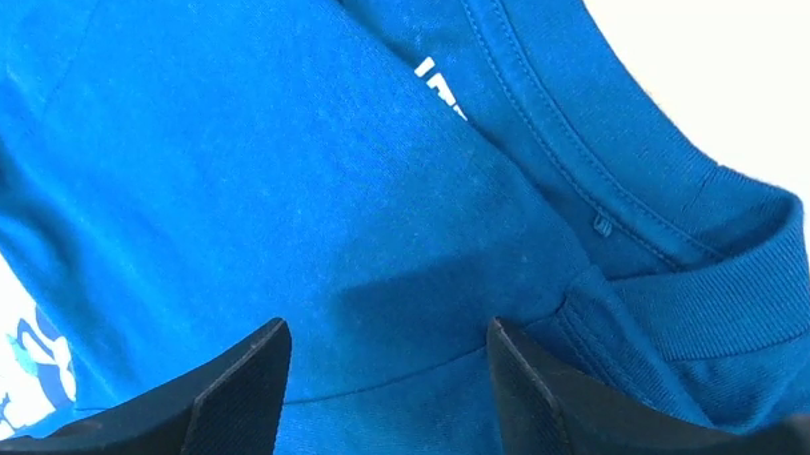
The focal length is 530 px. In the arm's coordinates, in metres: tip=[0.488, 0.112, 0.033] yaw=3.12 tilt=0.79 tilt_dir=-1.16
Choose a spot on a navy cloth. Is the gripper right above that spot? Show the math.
Navy cloth: at (219, 149)
Where the gripper would land: (398, 323)
Gap right in the picture ≈ -0.065 m
Gap up in the picture ≈ 0.053 m
Picture right, in the arm's axes = (cos(yaw), sin(yaw)) = (cos(3.12), sin(3.12)) = (-1.000, 0.022)
Picture up, in the arm's axes = (-sin(yaw), cos(yaw)) = (-0.022, -1.000)
Move = gap right × picture right + gap up × picture up = -0.065 × (-1.000, 0.022) + 0.053 × (-0.022, -1.000) = (0.064, -0.054) m
New position = tip + move = (0.488, 0.112) + (0.064, -0.054) = (0.552, 0.058) m
Distance to move = √(0.064² + (-0.054)²) = 0.084 m
Lined up (within 0.02 m)? 0.084 ≥ 0.02, so no
